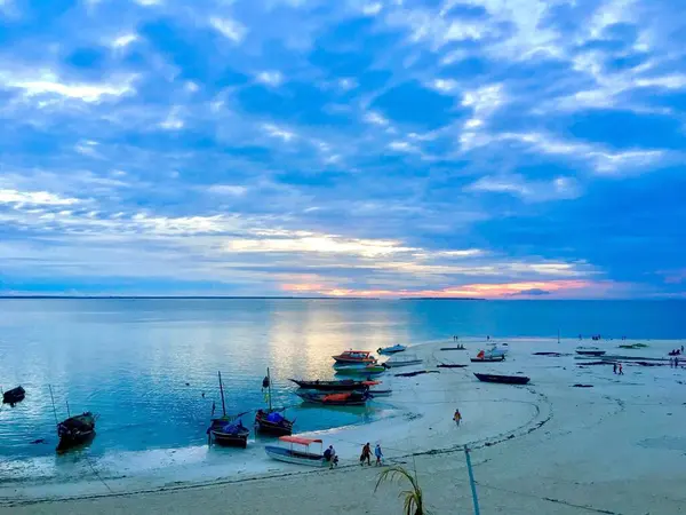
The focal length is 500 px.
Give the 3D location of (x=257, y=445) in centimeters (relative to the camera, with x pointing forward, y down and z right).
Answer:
(3478, 1306, -591)

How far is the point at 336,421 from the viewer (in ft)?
139

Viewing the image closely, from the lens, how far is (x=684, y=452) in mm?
28078

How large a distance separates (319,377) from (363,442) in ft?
108

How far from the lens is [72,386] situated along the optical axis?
5975 cm

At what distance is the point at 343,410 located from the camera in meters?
45.9

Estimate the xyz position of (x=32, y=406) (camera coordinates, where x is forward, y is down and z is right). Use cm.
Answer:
(4928, 1468, -3054)

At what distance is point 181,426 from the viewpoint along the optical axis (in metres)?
40.9

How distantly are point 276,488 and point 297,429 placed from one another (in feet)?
48.0

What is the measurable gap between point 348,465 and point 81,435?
2092 centimetres

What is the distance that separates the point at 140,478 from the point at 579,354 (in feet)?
234

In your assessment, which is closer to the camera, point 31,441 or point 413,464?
point 413,464

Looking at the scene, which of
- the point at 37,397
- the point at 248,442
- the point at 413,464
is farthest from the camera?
the point at 37,397

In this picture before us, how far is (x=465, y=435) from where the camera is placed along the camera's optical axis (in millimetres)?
34375

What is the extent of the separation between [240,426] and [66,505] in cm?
1287

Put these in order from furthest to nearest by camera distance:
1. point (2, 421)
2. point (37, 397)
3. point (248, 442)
1. point (37, 397)
2. point (2, 421)
3. point (248, 442)

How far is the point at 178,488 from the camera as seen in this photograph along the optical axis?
25.9 metres

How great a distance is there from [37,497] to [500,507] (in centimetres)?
2257

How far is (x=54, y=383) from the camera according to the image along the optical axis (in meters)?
61.6

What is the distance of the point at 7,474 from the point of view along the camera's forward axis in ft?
98.4

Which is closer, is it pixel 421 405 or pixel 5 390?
pixel 421 405

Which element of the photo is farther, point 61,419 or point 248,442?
point 61,419

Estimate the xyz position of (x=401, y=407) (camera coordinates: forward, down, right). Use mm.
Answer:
(45844, 13760, 5389)
